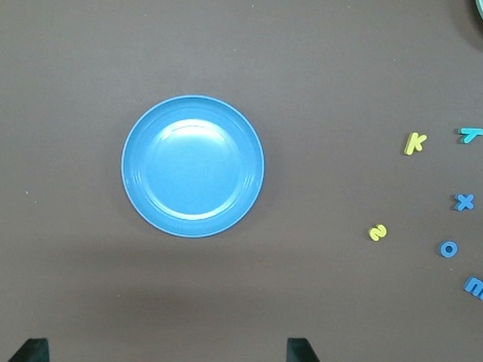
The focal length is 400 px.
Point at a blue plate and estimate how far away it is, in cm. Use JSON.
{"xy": [192, 157], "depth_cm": 57.4}
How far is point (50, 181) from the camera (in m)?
0.579
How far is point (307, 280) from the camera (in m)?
0.606
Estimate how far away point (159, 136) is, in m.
0.568
